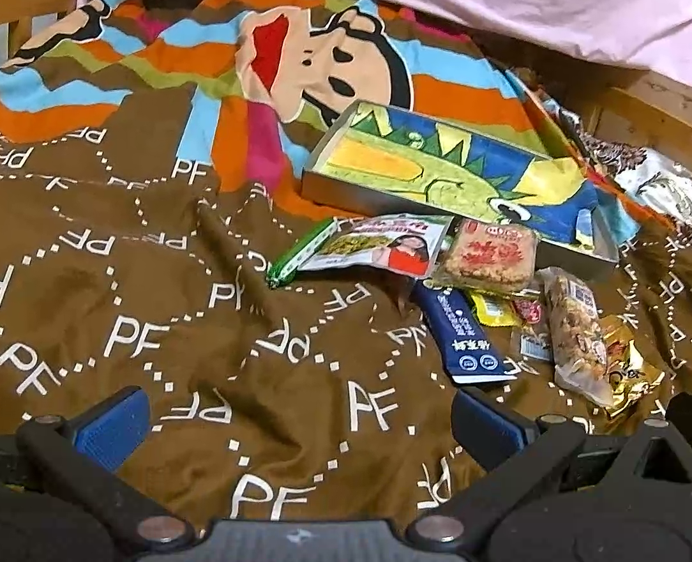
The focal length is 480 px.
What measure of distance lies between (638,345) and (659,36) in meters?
0.77

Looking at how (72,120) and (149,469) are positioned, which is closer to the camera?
(149,469)

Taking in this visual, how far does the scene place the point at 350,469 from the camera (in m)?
0.19

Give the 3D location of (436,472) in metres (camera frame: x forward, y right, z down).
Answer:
(0.213, 0.045, 0.092)

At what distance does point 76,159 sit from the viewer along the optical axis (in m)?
0.32

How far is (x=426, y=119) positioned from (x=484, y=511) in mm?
637

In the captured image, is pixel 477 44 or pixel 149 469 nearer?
pixel 149 469

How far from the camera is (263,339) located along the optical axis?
231 mm

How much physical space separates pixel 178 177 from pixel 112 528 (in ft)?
1.21

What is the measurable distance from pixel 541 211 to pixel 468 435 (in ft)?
1.65

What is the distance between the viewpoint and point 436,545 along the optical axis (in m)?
0.06

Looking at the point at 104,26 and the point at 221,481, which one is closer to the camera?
the point at 221,481

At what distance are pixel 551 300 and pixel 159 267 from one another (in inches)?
11.88

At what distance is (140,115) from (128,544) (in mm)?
429

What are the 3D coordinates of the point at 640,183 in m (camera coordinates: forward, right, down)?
(0.615, 0.457, -0.146)

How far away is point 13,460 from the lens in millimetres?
71

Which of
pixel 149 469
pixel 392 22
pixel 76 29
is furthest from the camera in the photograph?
pixel 392 22

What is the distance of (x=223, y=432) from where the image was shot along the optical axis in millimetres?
196

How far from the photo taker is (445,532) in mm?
59

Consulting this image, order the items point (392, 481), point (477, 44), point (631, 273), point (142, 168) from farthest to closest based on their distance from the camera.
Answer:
1. point (477, 44)
2. point (631, 273)
3. point (142, 168)
4. point (392, 481)

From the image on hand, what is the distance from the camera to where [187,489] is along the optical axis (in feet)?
0.56

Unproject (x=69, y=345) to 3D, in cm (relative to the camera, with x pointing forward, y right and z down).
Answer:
(21.6, -14.4, 3.4)

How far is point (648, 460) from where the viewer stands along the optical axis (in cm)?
7.9
